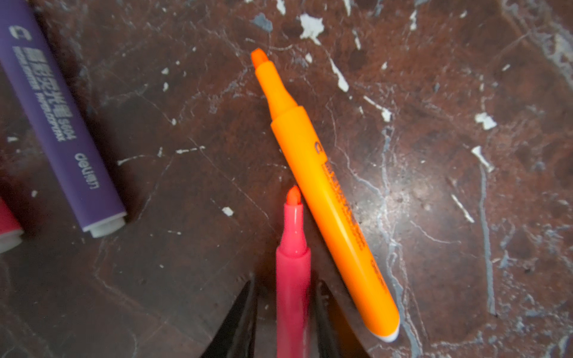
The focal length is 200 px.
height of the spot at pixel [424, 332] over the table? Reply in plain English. Its height is 0.0 cm.
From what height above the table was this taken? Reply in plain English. It's 9.1 cm up.
